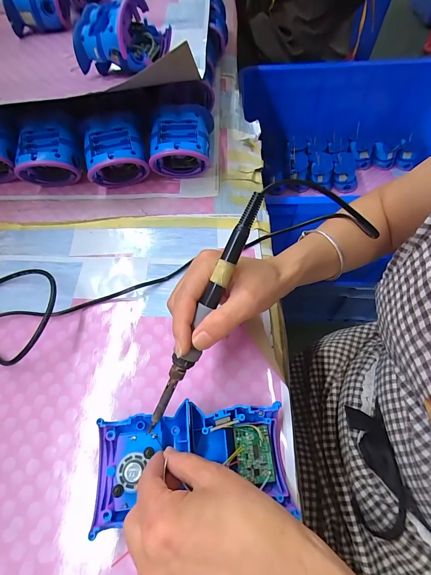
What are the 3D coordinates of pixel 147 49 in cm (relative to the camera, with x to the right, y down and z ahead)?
(-9.5, -33.5, 40.8)

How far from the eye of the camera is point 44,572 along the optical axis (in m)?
0.232

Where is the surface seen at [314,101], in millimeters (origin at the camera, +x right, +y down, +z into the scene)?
(269, -503, 785)

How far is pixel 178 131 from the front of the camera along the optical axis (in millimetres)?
391

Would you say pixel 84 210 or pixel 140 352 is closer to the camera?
pixel 140 352

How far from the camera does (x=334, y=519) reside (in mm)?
355

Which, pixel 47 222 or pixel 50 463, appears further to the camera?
pixel 47 222

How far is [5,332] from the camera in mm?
324

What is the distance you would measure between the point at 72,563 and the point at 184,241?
0.323m

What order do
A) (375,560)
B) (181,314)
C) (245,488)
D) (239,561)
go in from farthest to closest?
(375,560) > (181,314) > (245,488) > (239,561)

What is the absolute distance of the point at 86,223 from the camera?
0.391 m

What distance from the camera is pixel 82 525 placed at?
0.243 meters

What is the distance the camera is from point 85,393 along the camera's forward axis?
29.0cm

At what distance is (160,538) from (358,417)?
25.2 centimetres

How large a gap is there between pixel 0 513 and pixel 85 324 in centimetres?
17.5

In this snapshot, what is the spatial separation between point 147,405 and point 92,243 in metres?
0.217

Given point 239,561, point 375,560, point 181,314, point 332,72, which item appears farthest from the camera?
point 332,72

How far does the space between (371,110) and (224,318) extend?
907 millimetres

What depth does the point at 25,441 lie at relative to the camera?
0.273 m

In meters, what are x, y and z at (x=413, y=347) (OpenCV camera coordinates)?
(0.149, 0.045, 0.219)

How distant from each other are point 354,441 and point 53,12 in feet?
2.431

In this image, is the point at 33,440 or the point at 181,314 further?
the point at 33,440

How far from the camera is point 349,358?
0.445m
